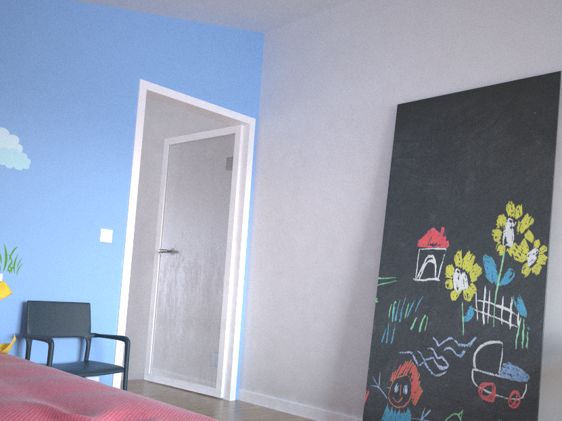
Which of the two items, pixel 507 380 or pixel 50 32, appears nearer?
pixel 507 380

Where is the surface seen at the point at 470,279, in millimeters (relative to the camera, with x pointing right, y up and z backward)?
(982, -359, -3116)

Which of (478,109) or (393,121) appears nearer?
(478,109)

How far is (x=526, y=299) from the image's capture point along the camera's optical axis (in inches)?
114

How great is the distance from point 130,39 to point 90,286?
160 centimetres

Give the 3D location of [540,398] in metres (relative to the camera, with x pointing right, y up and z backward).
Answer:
(1.27, -0.92, -2.92)

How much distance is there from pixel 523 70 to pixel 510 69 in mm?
69

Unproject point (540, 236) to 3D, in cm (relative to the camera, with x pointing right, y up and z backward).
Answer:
(125, -13, -293)

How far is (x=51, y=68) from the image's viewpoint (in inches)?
137

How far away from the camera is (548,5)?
10.5 ft

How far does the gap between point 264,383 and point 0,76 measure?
2596mm

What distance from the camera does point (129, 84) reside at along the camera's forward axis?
386cm

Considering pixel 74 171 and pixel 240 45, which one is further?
pixel 240 45

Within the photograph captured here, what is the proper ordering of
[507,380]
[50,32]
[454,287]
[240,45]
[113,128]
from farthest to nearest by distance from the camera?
[240,45], [113,128], [50,32], [454,287], [507,380]

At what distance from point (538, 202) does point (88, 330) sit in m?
2.56

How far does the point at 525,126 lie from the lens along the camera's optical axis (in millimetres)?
3122

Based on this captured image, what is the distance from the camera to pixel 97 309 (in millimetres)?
3607

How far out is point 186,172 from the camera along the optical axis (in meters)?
4.98

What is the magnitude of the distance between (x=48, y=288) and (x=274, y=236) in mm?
1631

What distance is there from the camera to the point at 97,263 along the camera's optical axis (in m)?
3.62

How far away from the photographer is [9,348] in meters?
2.58

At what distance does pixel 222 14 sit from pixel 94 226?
5.61 ft

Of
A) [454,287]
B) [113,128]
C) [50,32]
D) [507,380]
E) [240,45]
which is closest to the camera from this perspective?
[507,380]
